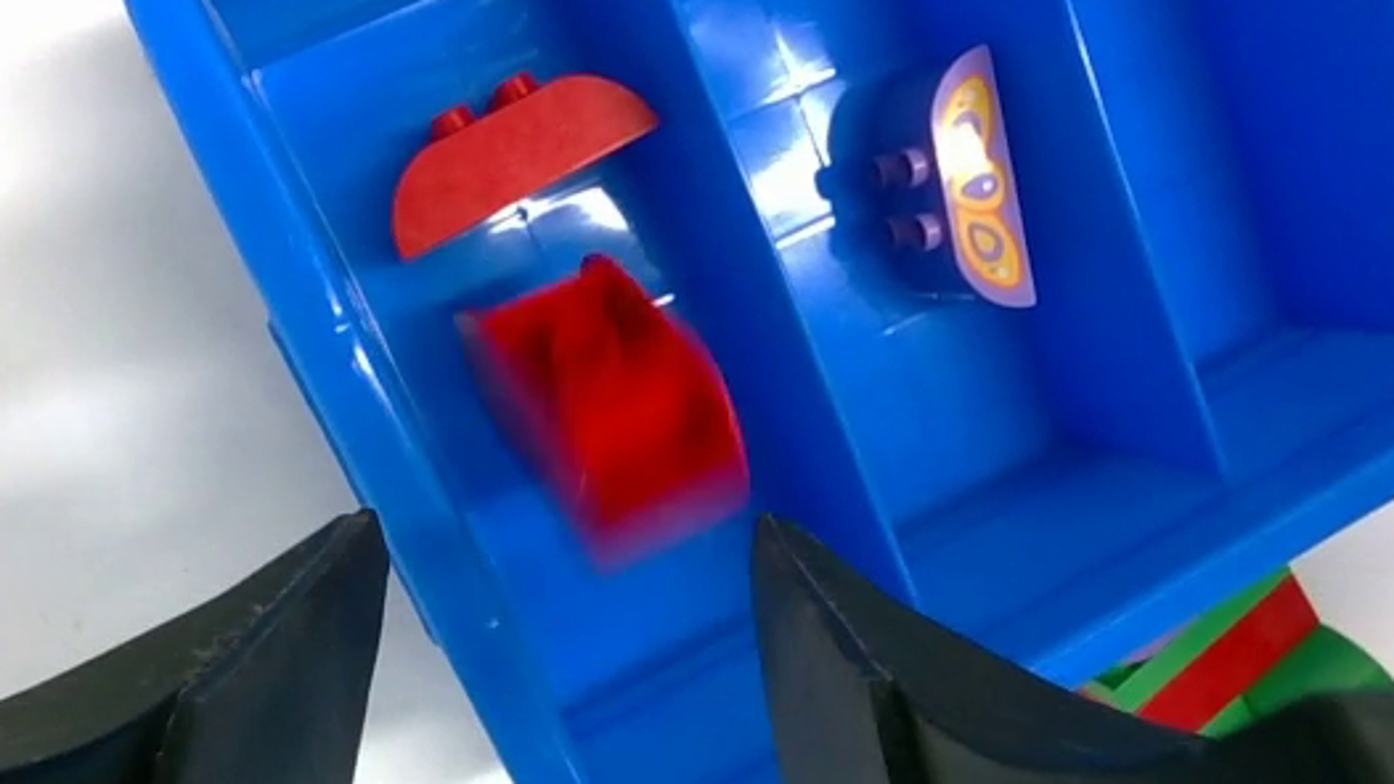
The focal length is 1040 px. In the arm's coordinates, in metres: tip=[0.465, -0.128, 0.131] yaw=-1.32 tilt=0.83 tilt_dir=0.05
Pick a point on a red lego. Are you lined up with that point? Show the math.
Red lego: at (539, 133)
Spot straight below the gripper: (485, 455)
Offset right in the picture: about 0.009 m
Offset up in the picture: about 0.072 m
Picture right, in the arm's axes = (cos(yaw), sin(yaw)) = (cos(-1.32), sin(-1.32)) = (0.248, -0.969)
Picture up, in the arm's axes = (-sin(yaw), cos(yaw)) = (0.969, 0.248)
Move = offset right * picture right + offset up * picture up = 0.009 * (0.248, -0.969) + 0.072 * (0.969, 0.248) = (0.072, 0.009) m
New position = tip + move = (0.465, -0.128) + (0.072, 0.009) = (0.537, -0.119) m
Length of the move = sqrt(0.072^2 + 0.009^2) = 0.073 m
Lined up (within 0.02 m)? 0.073 >= 0.02, so no
